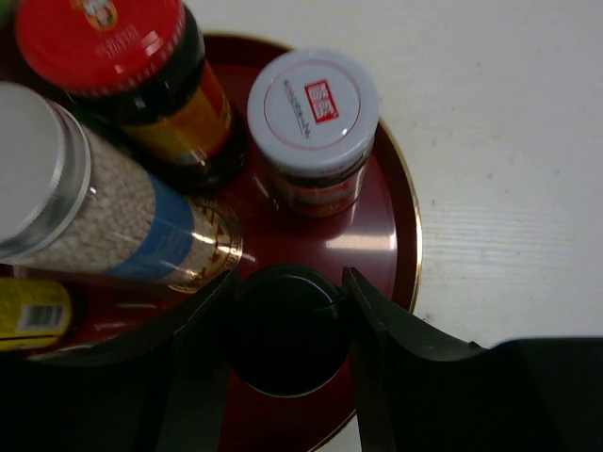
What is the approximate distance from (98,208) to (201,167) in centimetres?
10.3

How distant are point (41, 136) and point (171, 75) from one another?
5.8cm

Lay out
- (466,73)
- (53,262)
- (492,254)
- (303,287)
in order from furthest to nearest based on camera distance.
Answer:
(466,73), (492,254), (53,262), (303,287)

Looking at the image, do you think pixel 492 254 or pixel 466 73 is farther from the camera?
pixel 466 73

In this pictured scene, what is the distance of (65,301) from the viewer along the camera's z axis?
0.234 meters

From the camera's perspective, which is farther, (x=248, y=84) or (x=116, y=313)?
(x=248, y=84)

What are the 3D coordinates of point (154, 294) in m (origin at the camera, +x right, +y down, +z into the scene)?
(-0.102, 0.045, 0.255)

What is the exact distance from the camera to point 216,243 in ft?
0.803

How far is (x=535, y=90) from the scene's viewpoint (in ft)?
0.876

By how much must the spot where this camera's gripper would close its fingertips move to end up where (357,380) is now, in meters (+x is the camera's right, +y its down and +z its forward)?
(0.022, 0.027, -0.037)

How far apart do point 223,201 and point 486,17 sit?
0.806 feet

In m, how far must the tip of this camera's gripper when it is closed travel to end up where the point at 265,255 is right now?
0.107

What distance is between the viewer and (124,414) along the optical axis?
0.057 metres

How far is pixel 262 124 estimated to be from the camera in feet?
0.548

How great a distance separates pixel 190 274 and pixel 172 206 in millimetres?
58

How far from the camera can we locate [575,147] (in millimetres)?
256

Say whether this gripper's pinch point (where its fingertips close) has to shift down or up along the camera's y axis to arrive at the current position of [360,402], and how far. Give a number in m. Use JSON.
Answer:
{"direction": "down", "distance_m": 0.031}

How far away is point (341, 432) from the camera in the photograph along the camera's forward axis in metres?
0.228

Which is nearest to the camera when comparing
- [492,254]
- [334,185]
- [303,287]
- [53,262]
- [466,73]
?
[303,287]

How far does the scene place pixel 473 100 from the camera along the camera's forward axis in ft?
0.883

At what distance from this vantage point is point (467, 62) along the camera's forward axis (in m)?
0.276

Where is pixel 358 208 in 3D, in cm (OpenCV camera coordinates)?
(3.8, -1.4, 25.5)

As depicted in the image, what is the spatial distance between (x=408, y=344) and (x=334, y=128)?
115 mm

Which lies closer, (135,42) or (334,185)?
(135,42)

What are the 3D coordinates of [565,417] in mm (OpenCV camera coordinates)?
(21, 15, 30)

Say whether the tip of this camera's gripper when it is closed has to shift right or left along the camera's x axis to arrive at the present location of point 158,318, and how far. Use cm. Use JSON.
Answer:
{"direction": "left", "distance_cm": 3.2}
